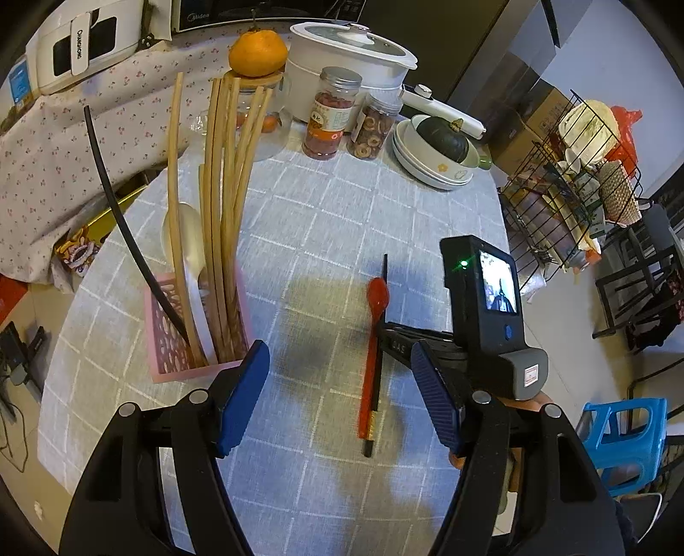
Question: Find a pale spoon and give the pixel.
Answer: (x=189, y=240)

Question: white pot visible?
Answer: Yes.

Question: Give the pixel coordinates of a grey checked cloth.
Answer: (x=343, y=214)

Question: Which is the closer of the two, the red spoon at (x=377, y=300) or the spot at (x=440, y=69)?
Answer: The red spoon at (x=377, y=300).

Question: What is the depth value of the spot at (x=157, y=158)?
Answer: ~41.9 cm.

